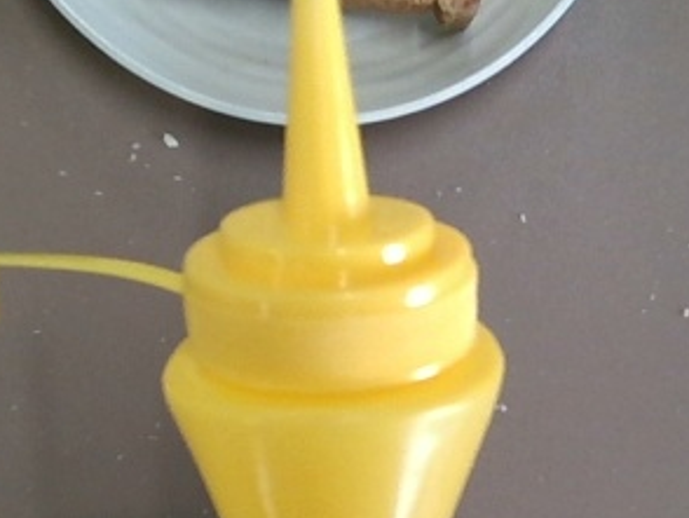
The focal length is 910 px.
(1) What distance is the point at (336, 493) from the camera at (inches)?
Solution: 4.5 inches
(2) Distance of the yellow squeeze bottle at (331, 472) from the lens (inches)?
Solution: 4.5 inches
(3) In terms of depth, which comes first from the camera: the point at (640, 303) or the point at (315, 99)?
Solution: the point at (315, 99)
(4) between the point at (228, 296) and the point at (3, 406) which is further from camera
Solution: the point at (3, 406)
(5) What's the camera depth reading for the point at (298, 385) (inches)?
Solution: 4.6 inches
